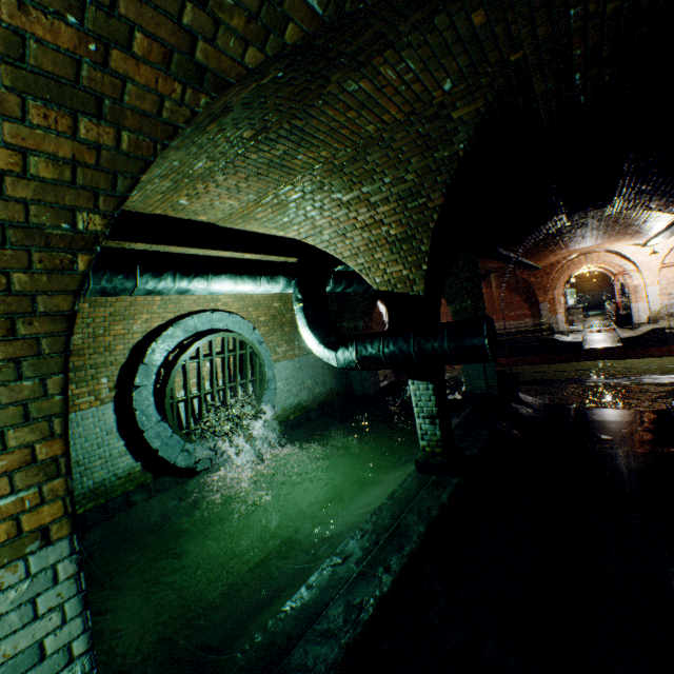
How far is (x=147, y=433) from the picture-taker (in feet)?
20.5

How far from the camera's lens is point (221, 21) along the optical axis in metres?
1.47

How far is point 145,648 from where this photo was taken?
3586mm

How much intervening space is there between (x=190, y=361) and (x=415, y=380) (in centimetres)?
445

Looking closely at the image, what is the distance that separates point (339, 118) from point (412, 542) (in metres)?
4.43

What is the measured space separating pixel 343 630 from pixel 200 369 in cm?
534

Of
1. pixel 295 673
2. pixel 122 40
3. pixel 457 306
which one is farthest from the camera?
pixel 457 306

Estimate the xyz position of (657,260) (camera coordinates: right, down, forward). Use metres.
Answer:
(16.71, -3.98, 17.56)

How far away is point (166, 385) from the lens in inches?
252

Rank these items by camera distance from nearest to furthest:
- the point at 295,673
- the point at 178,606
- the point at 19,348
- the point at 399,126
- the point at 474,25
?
the point at 19,348 < the point at 474,25 < the point at 295,673 < the point at 399,126 < the point at 178,606

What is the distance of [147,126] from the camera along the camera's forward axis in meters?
1.53

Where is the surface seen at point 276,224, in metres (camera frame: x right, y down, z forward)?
(-0.90, -1.66, 5.00)

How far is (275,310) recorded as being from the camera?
29.8 ft

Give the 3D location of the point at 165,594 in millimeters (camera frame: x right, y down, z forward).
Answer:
(-2206, 3319, 4344)

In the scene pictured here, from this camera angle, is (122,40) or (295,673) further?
(295,673)

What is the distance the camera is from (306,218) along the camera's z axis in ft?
15.7

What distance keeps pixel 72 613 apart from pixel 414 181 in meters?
4.43

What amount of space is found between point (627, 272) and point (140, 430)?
23723 mm

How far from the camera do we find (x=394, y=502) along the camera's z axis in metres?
4.71

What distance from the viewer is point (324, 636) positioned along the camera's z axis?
2.83m

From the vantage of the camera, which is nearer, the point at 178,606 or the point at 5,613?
the point at 5,613

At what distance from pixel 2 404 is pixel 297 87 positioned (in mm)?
2575

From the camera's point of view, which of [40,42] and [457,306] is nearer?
[40,42]
